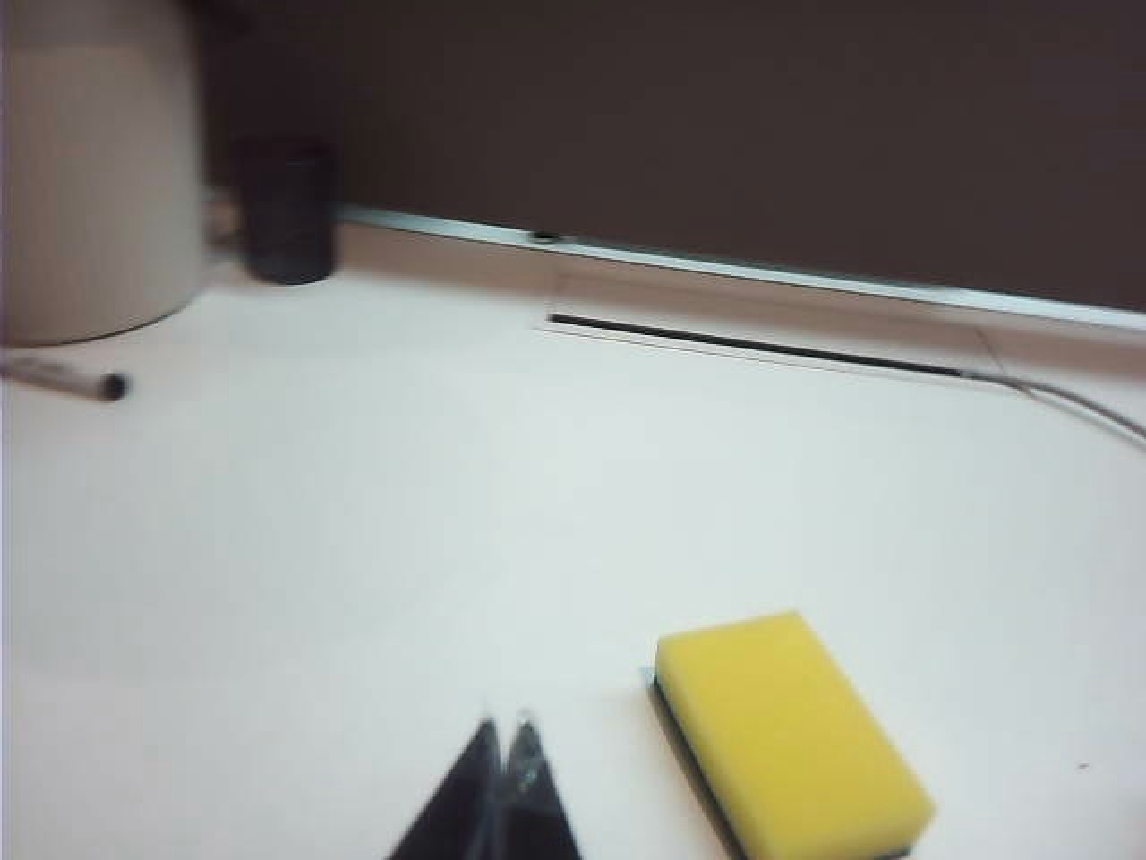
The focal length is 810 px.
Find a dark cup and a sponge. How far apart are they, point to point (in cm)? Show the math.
Dark cup: at (283, 174), depth ≈ 62.0 cm
Sponge: at (810, 783), depth ≈ 31.1 cm
Offset across the image ≈ 45.6 cm
Depth offset = 62.0 - 31.1 = 30.9 cm
Distance = sqrt(offset across the image^2 + depth offset^2) = sqrt(45.6^2 + 30.9^2) = 55.1 cm
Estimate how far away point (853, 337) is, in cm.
69.3
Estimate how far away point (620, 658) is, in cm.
39.0
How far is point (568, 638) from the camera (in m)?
0.40
